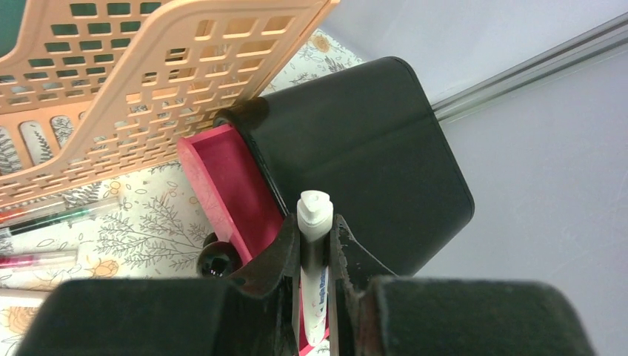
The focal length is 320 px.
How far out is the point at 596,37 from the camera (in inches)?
15.65

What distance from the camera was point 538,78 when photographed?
46.0cm

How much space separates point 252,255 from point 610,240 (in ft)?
1.20

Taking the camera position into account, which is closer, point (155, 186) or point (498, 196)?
point (155, 186)

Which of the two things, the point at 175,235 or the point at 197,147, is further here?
the point at 175,235

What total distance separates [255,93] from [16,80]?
0.19 meters

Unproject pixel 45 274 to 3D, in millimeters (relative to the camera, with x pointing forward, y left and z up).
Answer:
(287, 246, -84)

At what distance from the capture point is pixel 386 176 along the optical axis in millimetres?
266

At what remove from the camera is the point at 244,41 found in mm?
156

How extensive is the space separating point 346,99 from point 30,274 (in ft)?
1.04

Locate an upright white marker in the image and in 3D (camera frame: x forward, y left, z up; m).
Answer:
(314,222), at (0.115, 0.001, -0.015)

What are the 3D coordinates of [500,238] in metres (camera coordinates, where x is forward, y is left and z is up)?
(0.423, -0.244, -0.075)

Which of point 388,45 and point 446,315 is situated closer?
point 446,315

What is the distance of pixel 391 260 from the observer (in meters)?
0.25

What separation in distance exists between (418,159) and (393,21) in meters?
0.29

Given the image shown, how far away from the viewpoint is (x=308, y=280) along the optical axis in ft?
0.43

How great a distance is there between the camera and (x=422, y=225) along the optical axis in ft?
0.90

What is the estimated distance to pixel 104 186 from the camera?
0.32 m
